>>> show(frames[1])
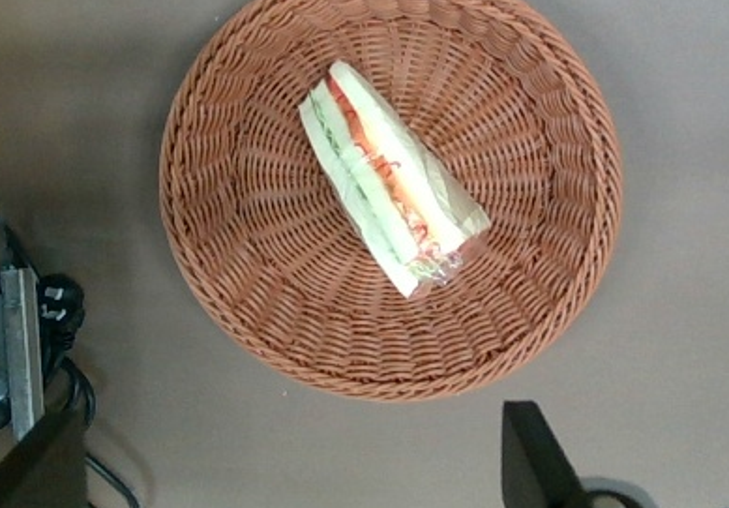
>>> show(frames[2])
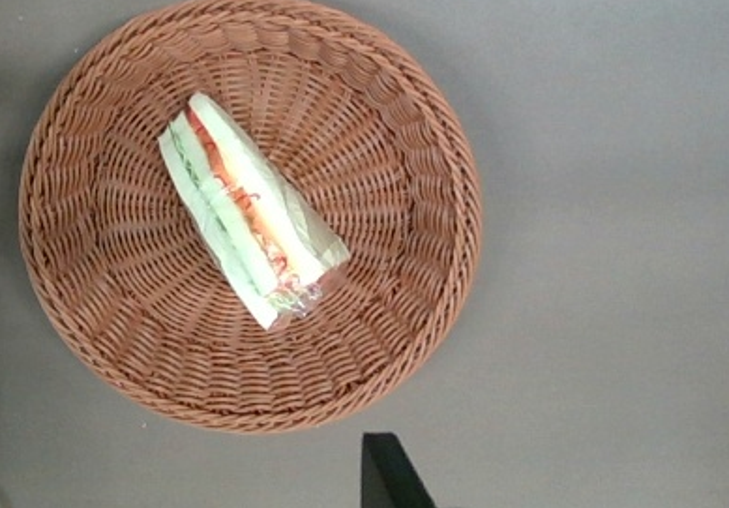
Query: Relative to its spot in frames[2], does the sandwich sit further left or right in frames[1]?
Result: right
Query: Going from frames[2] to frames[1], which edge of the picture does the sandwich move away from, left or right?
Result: left
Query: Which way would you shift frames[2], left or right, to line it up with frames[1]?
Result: right
